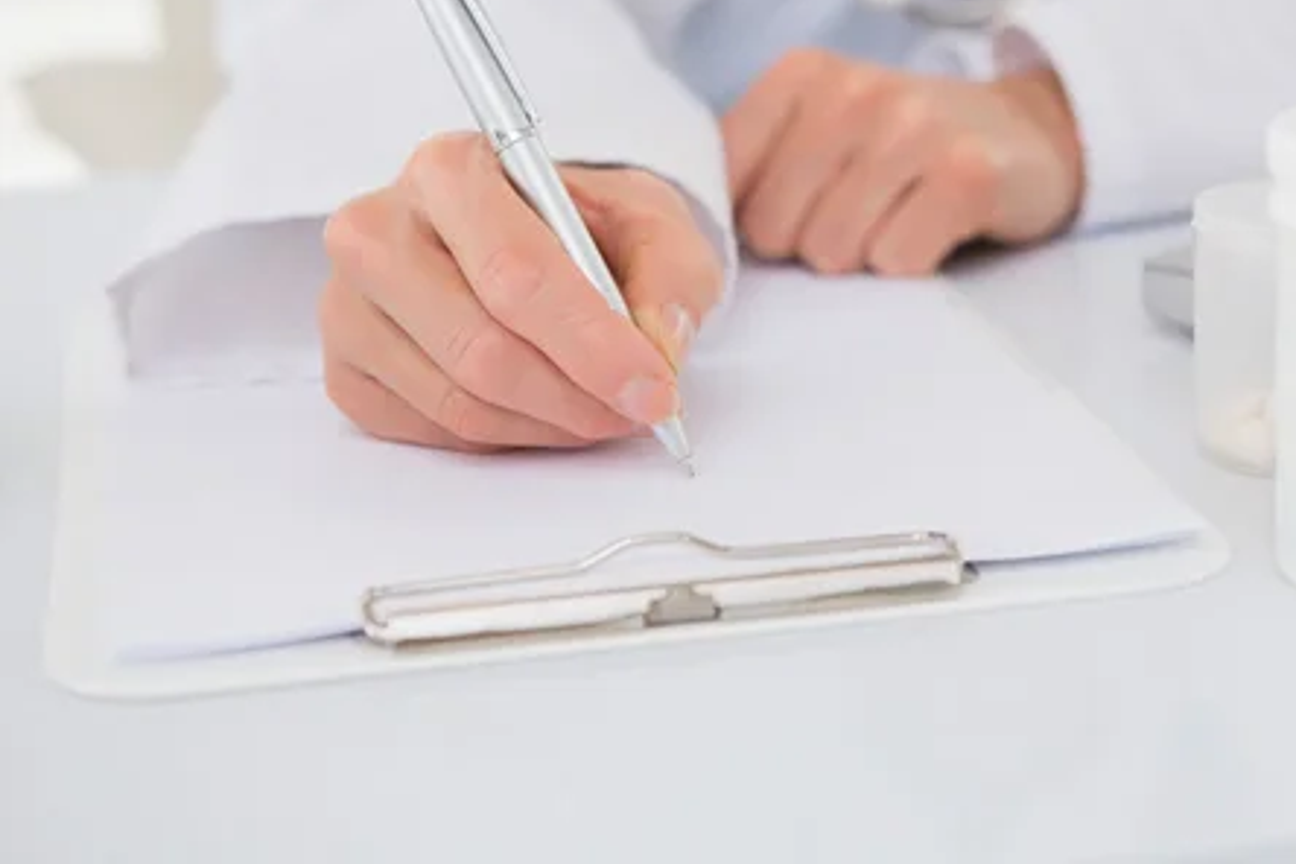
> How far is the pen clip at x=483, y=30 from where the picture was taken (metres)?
0.732 m
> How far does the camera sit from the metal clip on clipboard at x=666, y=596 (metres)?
0.655 m
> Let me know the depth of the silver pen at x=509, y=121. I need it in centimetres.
73.3 cm
